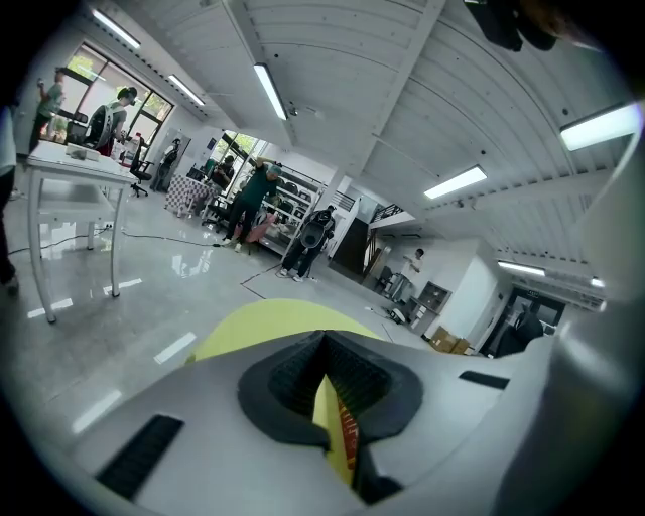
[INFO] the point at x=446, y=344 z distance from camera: 2.61 metres
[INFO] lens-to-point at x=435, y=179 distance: 2.20 metres
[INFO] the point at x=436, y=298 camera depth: 3.18 metres
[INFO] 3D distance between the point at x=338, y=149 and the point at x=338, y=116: 1.03 metres
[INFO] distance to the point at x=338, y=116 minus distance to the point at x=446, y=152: 0.47 metres
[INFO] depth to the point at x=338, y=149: 3.00 metres
